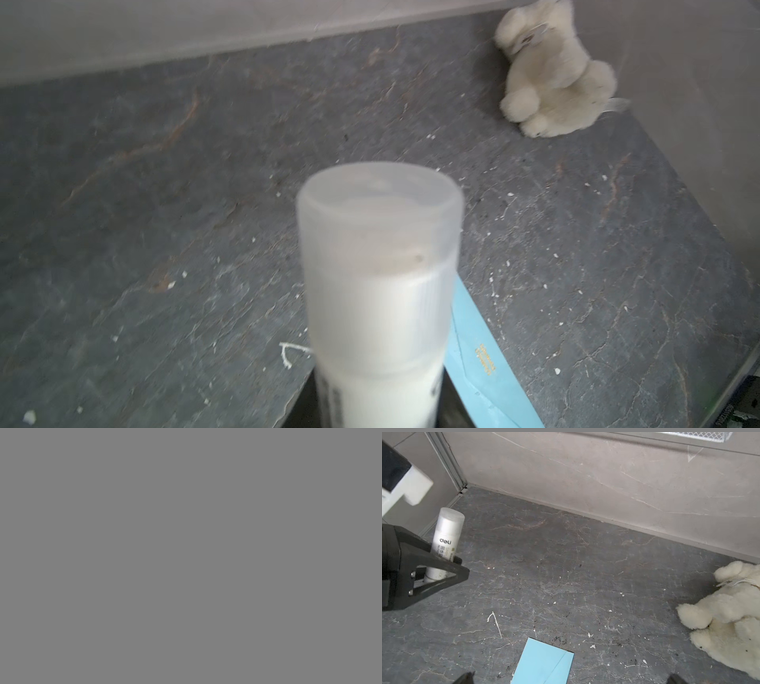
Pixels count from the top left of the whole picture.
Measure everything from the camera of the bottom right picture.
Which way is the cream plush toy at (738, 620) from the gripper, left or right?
It's right for the cream plush toy at (738, 620).
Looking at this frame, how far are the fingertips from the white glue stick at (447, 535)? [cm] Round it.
The white glue stick at (447, 535) is 22 centimetres away.
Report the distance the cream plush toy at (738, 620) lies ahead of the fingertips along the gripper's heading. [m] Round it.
Something like 0.20 metres.
